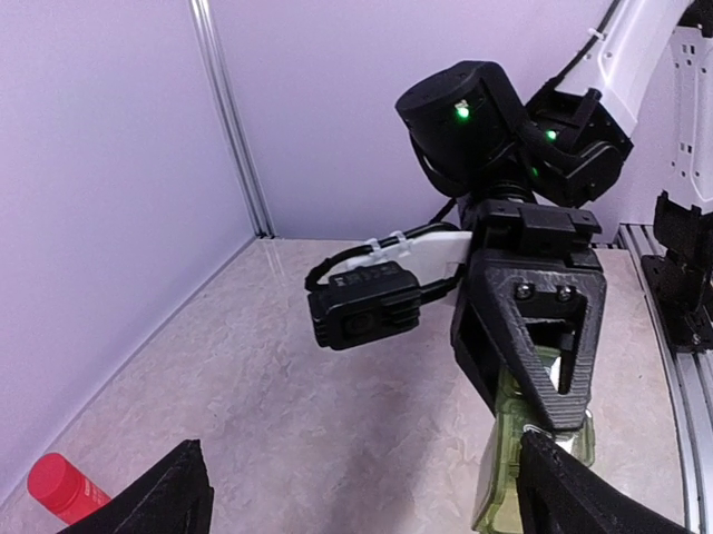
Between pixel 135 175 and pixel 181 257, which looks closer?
pixel 135 175

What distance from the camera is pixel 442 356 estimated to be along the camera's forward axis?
1.426 ft

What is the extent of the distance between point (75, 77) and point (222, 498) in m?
0.59

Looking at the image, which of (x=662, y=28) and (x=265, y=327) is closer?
(x=662, y=28)

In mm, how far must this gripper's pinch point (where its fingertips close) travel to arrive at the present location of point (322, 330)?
96

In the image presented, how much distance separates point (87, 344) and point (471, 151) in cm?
57.9

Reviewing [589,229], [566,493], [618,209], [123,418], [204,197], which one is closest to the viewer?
[566,493]

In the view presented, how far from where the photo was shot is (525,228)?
0.17 m

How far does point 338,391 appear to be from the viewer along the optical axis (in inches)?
16.53

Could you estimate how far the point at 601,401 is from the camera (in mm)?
326

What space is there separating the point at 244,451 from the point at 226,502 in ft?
0.20

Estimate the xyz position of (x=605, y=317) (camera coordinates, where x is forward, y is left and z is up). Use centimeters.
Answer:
(42.1, -30.8, -6.3)

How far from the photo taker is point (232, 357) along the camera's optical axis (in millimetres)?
500

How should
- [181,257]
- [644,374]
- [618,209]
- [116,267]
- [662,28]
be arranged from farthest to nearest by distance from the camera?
[181,257]
[618,209]
[116,267]
[644,374]
[662,28]

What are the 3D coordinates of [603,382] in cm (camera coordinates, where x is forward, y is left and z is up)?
(34.5, -25.7, -12.0)

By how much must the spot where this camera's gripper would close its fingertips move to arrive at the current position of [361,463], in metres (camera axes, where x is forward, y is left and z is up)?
(0.242, -0.002, -0.132)

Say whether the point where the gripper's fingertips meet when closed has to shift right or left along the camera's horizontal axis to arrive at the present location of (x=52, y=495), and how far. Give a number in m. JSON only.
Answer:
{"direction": "left", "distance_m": 0.255}

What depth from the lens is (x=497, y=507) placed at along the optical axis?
0.363 feet

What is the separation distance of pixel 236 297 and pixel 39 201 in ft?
1.15

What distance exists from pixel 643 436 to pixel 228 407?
1.453 ft

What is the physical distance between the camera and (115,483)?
1.107 ft

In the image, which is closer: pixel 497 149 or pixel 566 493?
pixel 566 493

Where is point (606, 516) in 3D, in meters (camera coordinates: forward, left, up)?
(0.053, -0.046, -0.046)

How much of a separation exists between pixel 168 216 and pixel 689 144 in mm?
757

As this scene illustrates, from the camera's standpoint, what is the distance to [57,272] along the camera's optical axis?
44.5cm

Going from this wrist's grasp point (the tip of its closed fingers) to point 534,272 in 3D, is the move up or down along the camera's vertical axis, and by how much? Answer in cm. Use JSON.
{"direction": "up", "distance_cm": 4.9}

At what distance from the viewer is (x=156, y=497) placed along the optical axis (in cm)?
6.6
